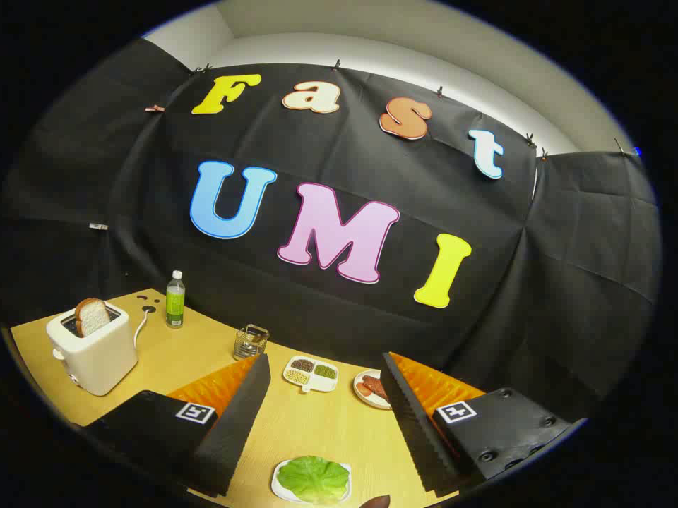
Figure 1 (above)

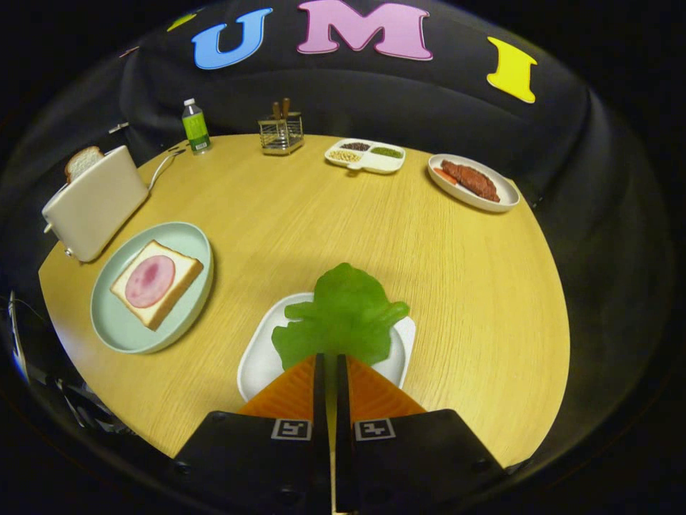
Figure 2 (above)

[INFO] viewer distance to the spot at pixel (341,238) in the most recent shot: 31.0cm
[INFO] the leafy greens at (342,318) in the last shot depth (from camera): 17.7cm
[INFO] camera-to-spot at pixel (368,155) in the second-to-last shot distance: 70.9cm
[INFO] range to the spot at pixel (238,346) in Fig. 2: 19.6cm
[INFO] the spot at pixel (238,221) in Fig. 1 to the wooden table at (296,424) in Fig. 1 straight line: 70.9cm
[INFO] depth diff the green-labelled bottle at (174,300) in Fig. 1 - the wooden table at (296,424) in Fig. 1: 19.1cm
